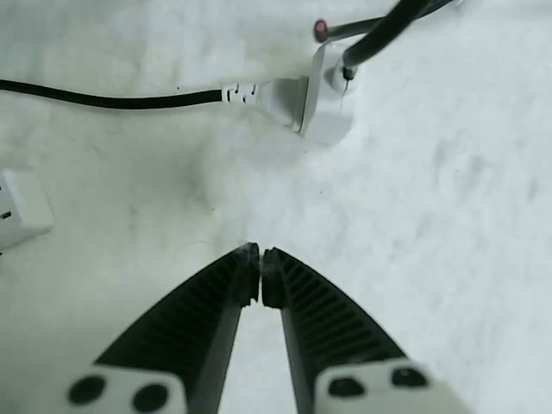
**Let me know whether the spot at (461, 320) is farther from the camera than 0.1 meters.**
Yes.

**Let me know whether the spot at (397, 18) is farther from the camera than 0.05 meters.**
Yes.

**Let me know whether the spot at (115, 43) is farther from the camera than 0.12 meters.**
Yes.

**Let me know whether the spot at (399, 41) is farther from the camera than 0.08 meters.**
Yes.

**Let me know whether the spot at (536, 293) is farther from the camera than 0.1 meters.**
Yes.

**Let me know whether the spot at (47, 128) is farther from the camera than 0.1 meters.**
Yes.

